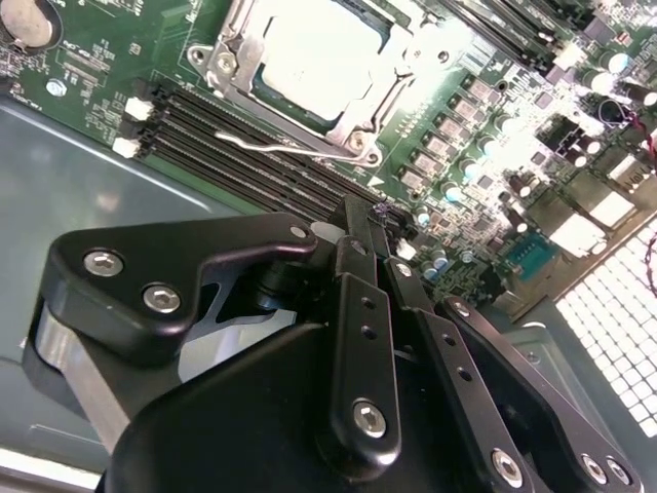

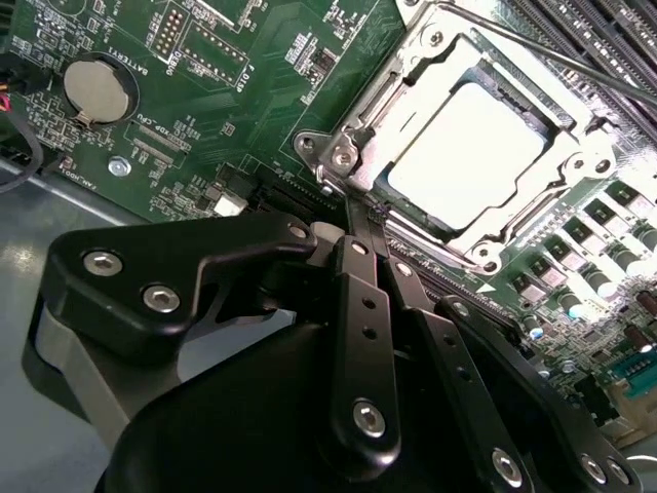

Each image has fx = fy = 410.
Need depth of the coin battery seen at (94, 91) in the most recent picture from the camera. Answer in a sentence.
The coin battery seen at (94, 91) in the most recent picture sits about 12.9 centimetres away.
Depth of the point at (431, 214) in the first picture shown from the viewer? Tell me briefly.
22.3 centimetres.
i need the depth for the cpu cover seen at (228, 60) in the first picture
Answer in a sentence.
The cpu cover seen at (228, 60) in the first picture sits about 17.6 centimetres away.
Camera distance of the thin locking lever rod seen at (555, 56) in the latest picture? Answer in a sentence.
The thin locking lever rod seen at (555, 56) in the latest picture sits about 12.7 centimetres away.
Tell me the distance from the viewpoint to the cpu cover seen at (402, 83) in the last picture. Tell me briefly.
Approximately 12.8 centimetres.
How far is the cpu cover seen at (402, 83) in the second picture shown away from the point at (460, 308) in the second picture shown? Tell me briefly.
Approximately 7.2 centimetres.
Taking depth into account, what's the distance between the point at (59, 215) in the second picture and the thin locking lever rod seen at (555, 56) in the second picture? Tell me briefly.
About 17.6 centimetres.
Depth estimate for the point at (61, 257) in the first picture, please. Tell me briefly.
Its depth is about 6.8 centimetres.
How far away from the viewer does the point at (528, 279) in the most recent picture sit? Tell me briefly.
Somewhere near 17.4 centimetres.
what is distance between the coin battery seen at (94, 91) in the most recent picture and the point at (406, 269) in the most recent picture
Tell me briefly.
Around 11.4 centimetres, point to point.
